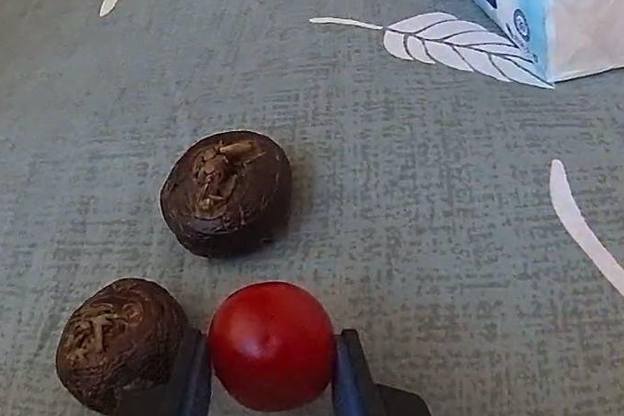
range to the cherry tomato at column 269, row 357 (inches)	4
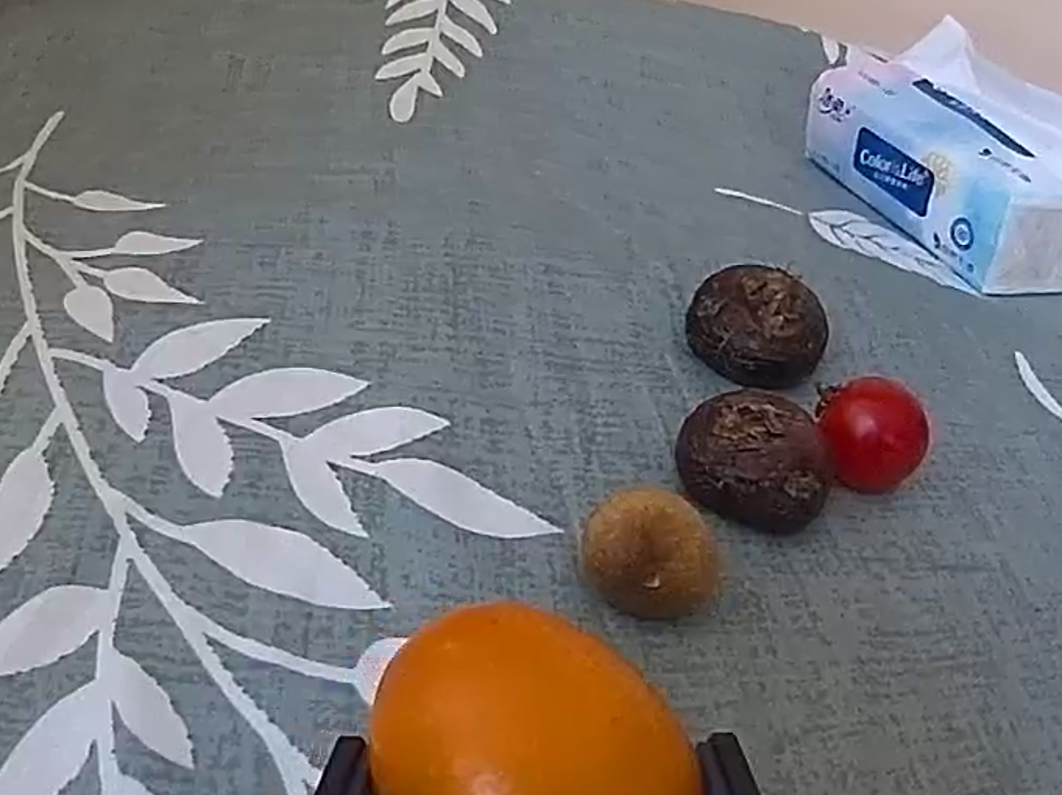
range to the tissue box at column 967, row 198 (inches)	13
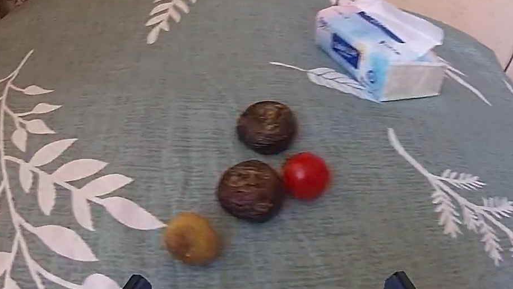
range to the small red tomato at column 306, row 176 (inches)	8
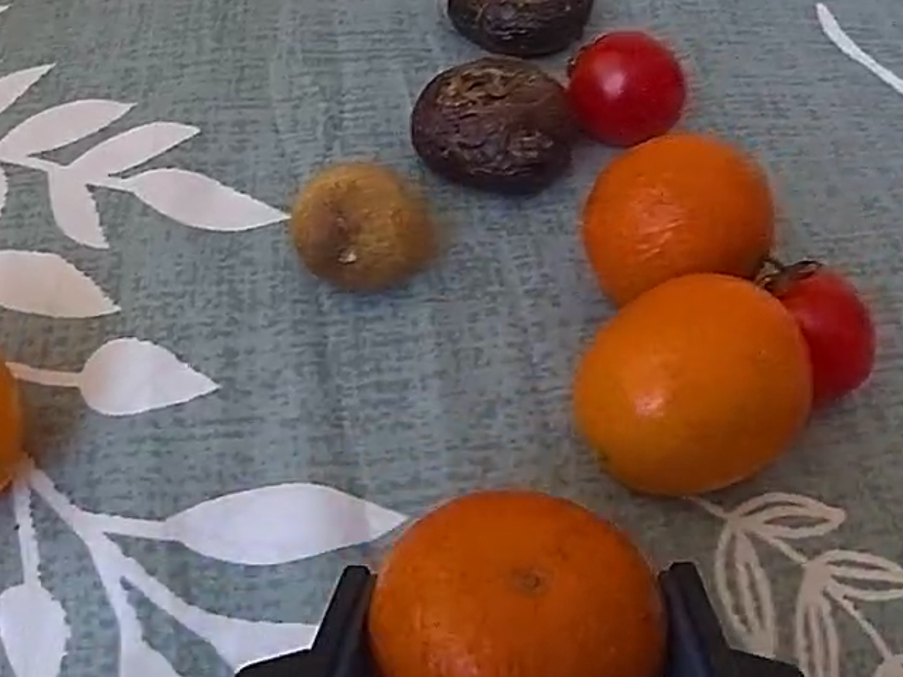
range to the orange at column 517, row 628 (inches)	4
